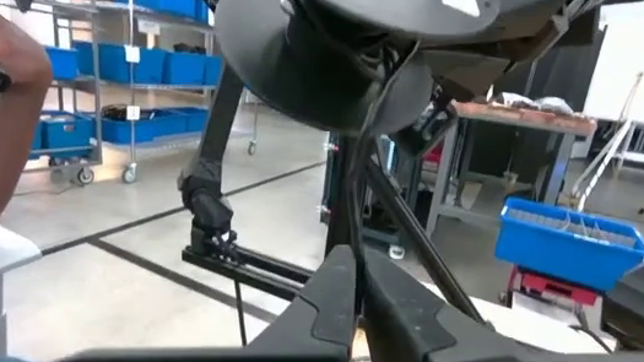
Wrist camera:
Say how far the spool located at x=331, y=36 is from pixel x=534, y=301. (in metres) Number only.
2.13
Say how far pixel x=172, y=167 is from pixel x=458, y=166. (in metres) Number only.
2.63
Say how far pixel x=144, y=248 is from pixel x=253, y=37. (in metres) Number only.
2.38
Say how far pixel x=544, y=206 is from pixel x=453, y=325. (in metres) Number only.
2.17
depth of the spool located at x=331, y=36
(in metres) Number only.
0.10
